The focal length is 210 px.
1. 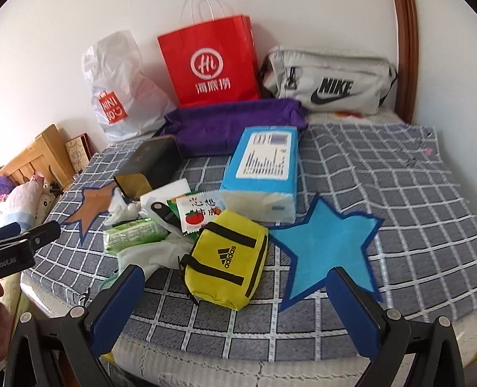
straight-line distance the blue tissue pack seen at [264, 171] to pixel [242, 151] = 0.06 m
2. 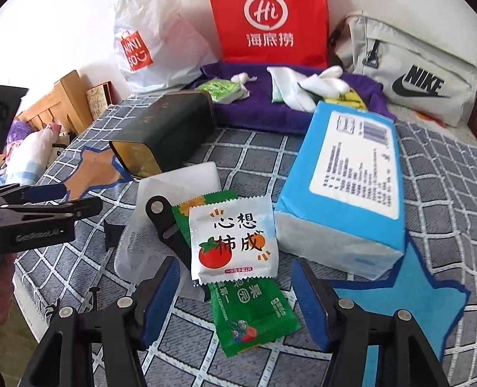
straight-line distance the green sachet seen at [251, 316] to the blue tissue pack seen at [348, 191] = 0.11 m
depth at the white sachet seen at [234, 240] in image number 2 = 0.15 m
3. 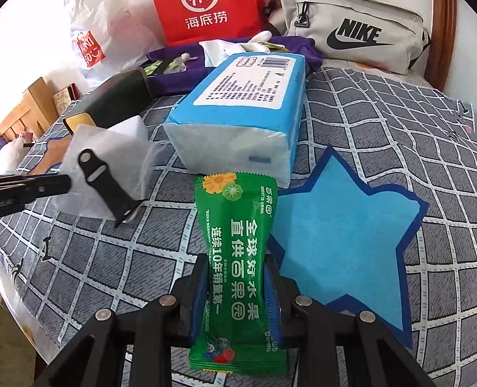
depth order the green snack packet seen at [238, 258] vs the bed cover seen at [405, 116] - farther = the bed cover
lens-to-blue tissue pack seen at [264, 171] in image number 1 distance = 0.26 m
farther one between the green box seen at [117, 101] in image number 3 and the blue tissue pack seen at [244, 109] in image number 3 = the green box
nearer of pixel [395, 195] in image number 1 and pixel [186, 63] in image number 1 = pixel [395, 195] in image number 1
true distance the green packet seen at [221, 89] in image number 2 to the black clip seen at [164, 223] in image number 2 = 0.26 m
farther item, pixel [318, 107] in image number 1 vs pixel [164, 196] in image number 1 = pixel [318, 107] in image number 1
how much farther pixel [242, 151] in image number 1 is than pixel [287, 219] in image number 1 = 0.04 m
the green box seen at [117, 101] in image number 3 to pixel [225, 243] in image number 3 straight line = 0.24 m
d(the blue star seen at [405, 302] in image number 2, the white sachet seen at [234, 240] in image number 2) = 0.15 m
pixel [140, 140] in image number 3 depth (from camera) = 0.18 m
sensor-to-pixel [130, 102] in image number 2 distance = 0.44 m
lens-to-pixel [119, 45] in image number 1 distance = 0.39 m
